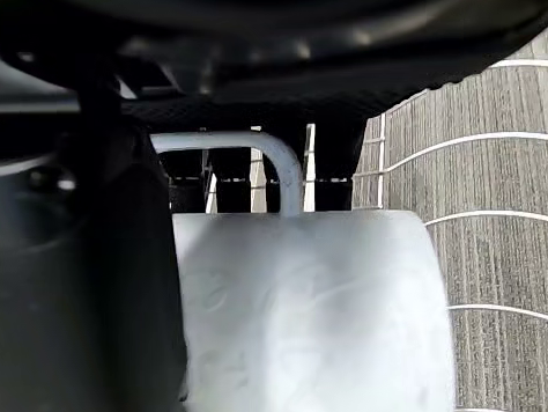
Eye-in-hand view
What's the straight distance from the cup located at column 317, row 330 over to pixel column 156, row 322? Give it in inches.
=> Approximately 1.5 inches.
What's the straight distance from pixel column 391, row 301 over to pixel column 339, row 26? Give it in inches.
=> Approximately 2.4 inches.
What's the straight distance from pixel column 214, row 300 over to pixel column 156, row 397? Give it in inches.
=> Approximately 1.1 inches.
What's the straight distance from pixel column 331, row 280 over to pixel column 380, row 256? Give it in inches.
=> Approximately 0.6 inches.
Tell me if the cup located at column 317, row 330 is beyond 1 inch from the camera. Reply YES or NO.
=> YES.
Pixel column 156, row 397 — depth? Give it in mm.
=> Approximately 58 millimeters.
